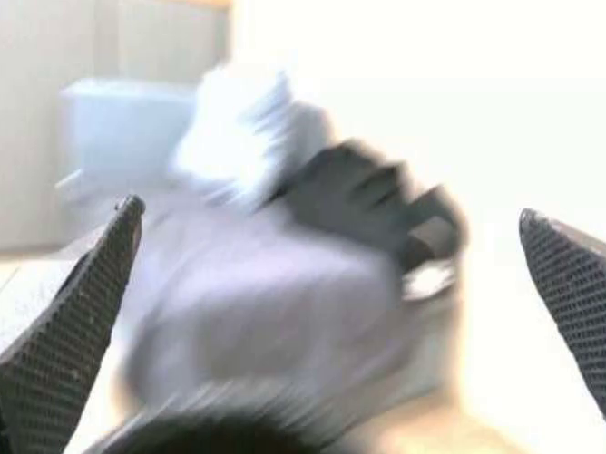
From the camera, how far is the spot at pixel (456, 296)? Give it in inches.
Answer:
45.5 in.
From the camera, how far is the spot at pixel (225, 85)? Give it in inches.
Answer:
60.6 in.
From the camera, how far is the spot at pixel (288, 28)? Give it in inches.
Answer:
68.9 in.
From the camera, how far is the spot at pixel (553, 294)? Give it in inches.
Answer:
4.1 in.
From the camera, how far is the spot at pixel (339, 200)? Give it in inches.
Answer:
46.5 in.
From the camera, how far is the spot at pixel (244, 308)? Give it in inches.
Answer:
29.7 in.
